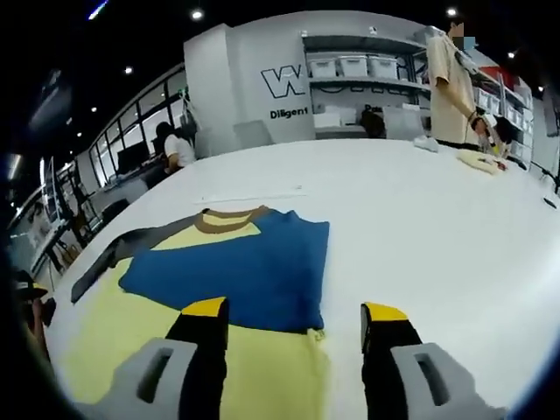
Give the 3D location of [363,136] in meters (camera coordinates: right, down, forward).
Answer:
(0.798, -0.908, 1.755)

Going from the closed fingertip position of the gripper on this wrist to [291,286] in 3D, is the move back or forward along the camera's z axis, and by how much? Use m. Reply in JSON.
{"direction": "forward", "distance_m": 0.039}

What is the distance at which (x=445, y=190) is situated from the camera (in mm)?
287

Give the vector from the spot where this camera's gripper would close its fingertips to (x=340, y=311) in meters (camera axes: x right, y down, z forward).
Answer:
(0.033, 0.025, 0.015)

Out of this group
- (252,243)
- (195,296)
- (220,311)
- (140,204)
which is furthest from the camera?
(140,204)

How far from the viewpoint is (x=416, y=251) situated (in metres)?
0.180

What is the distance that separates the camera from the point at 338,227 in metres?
0.244

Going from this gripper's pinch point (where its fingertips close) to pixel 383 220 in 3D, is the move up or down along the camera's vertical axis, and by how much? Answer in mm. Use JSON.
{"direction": "up", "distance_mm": 54}

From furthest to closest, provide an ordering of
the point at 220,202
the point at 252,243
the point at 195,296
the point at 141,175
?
the point at 141,175 > the point at 220,202 > the point at 252,243 > the point at 195,296

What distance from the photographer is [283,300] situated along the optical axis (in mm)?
156

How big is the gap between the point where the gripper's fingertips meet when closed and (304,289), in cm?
3.2

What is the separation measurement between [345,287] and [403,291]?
5.9 cm

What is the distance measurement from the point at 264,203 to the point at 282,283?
7.65 inches

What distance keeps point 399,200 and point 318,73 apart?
186.9 centimetres

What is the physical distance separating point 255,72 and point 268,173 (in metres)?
2.360

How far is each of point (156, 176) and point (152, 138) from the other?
228.3 cm

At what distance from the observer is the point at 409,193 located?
295 millimetres

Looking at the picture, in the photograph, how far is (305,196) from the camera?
1.109 ft

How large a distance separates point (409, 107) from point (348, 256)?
2.186 metres

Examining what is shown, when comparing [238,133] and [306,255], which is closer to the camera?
[306,255]

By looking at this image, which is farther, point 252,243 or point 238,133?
point 238,133

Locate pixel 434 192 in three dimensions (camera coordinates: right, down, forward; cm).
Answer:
(29.2, -5.5, 28.8)

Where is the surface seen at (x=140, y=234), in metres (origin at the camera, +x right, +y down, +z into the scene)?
(-0.318, 0.033, 0.295)

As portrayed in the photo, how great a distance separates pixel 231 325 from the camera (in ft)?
0.463

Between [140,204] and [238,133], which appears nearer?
[140,204]

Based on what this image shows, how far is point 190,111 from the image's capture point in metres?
1.872

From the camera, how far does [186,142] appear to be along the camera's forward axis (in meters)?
1.671
